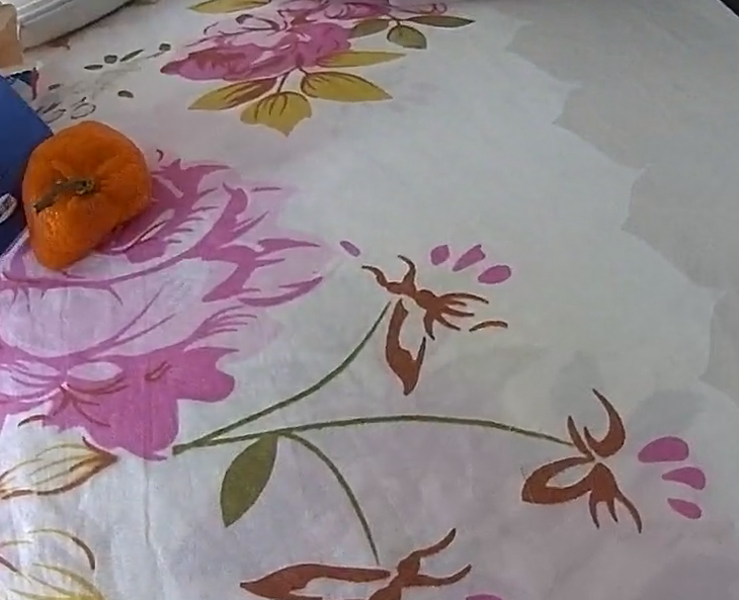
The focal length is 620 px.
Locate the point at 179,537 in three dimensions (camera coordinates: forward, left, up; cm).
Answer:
(15.2, 5.2, -6.0)

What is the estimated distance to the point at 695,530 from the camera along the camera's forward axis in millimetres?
135

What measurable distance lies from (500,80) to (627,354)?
0.461 ft

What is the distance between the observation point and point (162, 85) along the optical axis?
0.927 ft

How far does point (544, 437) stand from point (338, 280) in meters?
0.079

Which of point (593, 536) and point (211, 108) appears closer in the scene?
point (593, 536)

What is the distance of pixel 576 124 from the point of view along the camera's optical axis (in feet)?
0.757

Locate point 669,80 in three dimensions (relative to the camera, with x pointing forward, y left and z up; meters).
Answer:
(0.249, -0.127, 0.107)

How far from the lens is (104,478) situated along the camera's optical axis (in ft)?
0.544

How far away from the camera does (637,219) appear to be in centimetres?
19.9

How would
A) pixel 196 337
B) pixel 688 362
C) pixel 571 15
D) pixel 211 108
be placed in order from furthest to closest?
pixel 571 15, pixel 211 108, pixel 196 337, pixel 688 362

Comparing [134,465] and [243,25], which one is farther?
[243,25]

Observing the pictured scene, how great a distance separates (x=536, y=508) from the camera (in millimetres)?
144

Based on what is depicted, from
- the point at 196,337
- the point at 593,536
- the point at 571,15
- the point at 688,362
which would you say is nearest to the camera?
the point at 593,536

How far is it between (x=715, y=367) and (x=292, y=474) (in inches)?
4.89

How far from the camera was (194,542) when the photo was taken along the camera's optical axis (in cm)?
15.1

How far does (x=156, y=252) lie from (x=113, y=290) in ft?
0.065

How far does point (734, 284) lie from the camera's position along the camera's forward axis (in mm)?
179

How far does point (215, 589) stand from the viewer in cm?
14.3

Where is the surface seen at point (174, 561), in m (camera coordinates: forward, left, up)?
(0.148, 0.054, -0.065)

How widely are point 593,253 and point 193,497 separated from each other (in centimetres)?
14.0

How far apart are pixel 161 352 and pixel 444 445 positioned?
3.68 inches

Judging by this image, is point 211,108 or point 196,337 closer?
point 196,337
